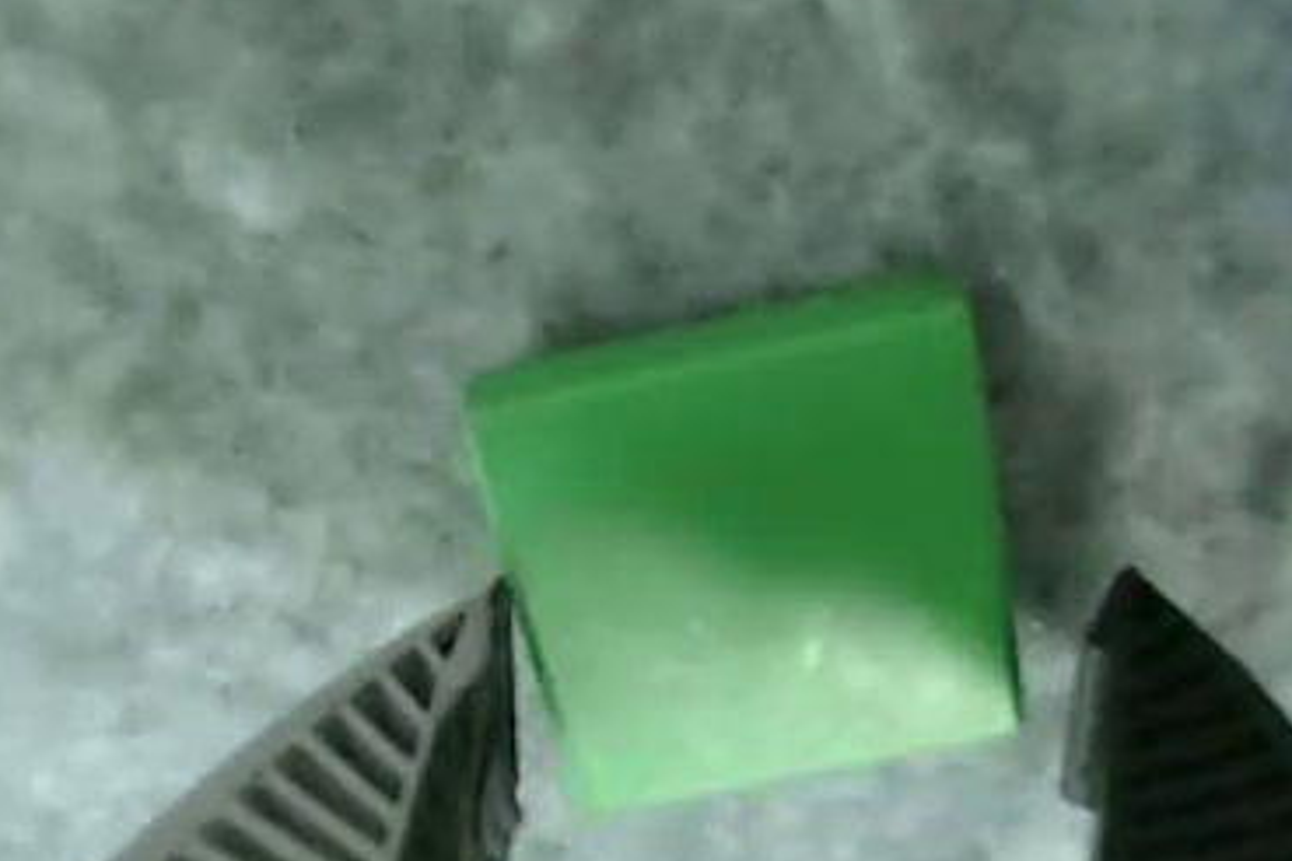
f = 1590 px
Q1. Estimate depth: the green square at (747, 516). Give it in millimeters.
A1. Around 118 millimeters

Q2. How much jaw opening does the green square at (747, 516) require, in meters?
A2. Around 0.036 meters

